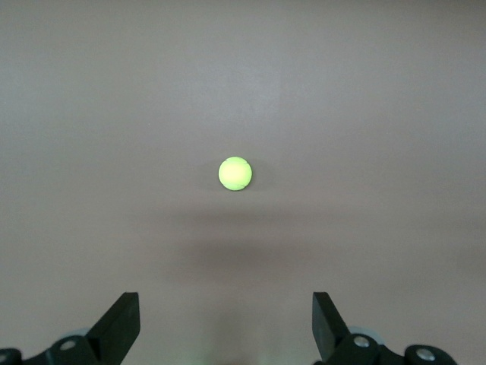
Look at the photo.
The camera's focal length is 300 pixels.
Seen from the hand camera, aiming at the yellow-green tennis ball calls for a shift up.
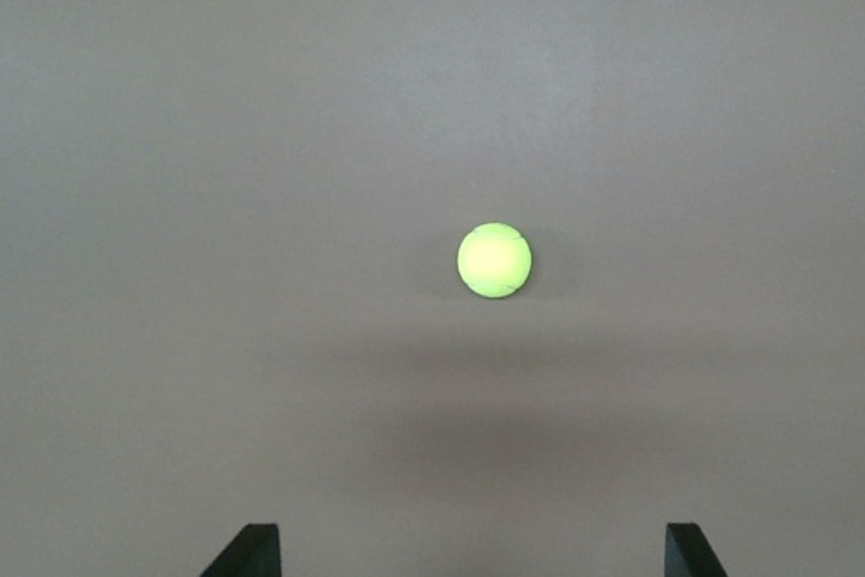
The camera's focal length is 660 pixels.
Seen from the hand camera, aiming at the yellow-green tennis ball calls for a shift up.
